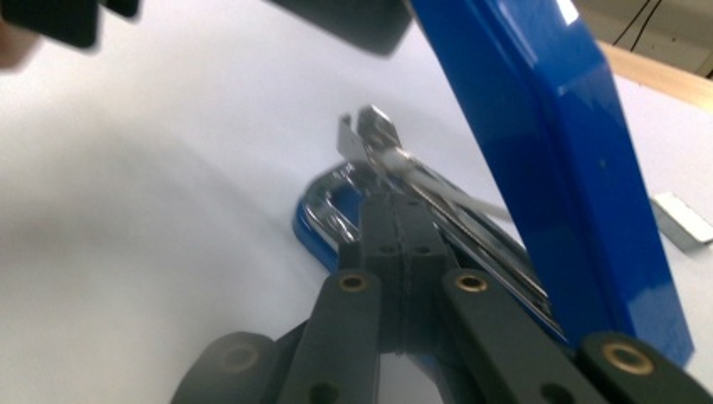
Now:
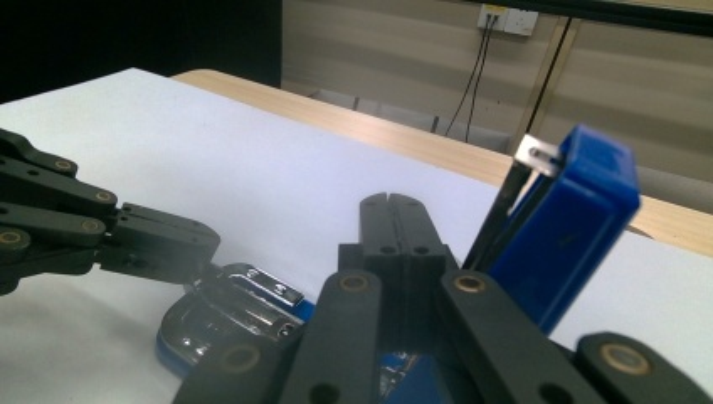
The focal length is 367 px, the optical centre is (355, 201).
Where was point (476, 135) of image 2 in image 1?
hidden
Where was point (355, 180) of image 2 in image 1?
hidden
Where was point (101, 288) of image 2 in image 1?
[236, 148]
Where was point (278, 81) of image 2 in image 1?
out of view
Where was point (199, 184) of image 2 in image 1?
[339, 59]
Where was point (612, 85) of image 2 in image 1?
out of view
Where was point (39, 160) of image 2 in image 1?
moved
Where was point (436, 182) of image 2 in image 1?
[639, 101]
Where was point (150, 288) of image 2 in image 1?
[286, 158]
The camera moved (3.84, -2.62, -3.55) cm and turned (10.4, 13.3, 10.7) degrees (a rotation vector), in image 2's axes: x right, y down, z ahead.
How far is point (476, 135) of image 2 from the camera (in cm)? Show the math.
Same point in image 1: hidden, so can't triangulate
Depth ≈ 140.8 cm
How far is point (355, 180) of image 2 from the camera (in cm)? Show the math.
Same point in image 1: hidden, so can't triangulate
Depth ≈ 28.2 cm
